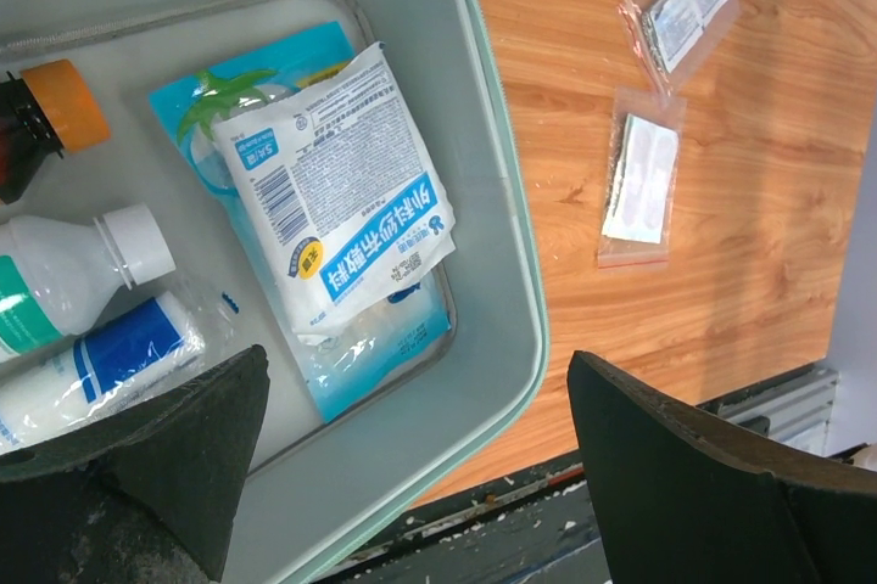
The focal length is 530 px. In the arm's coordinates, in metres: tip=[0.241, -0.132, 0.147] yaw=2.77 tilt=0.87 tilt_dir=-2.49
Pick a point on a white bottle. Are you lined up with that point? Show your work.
White bottle: pixel (9, 288)
Where the gripper would land if it went straight down: (305, 305)
Offset right in the picture: about -0.100 m
Offset up in the picture: about 0.015 m
Picture right, in the arm's axes = (cos(yaw), sin(yaw)) = (cos(2.77), sin(2.77)) = (-0.932, 0.363)
Picture up, in the arm's axes = (-sin(yaw), cos(yaw)) = (-0.363, -0.932)
Move = offset right * picture right + offset up * picture up = -0.100 * (-0.932, 0.363) + 0.015 * (-0.363, -0.932) = (0.088, -0.050) m
Target = tip + move = (0.241, -0.132) + (0.088, -0.050) = (0.329, -0.182) m
Length of the move = sqrt(0.088^2 + (-0.050)^2) = 0.101 m
Lined up (within 0.02 m)? 0.101 >= 0.02, so no
